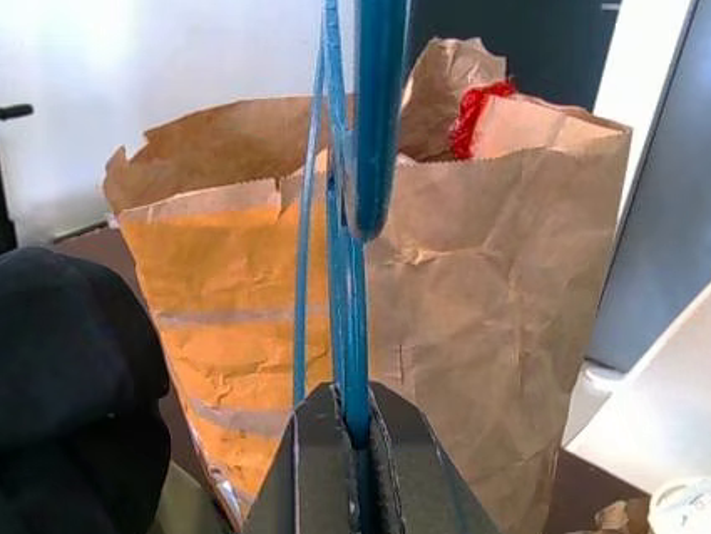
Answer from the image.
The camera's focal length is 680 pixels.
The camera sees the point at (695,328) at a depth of 91 centimeters.
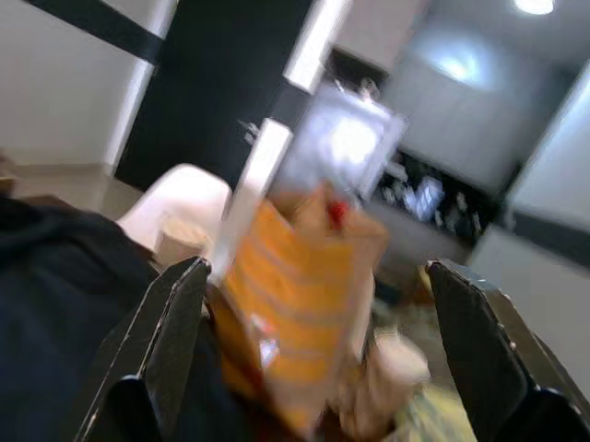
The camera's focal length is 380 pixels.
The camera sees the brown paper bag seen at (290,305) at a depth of 42 centimeters.
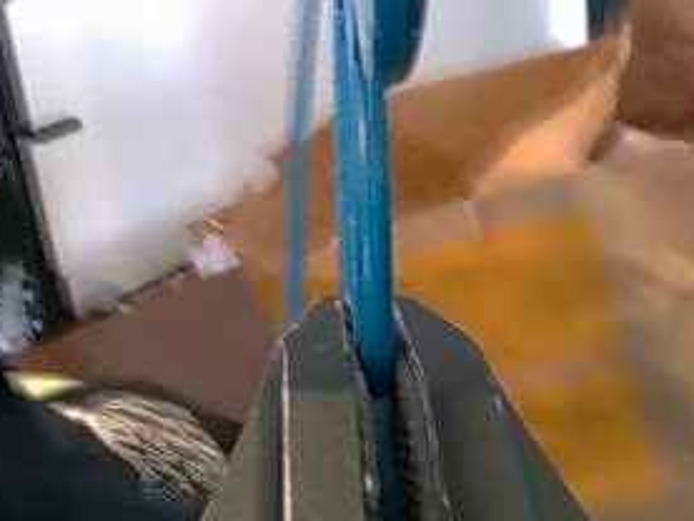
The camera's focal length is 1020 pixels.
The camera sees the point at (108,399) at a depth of 43 centimeters.
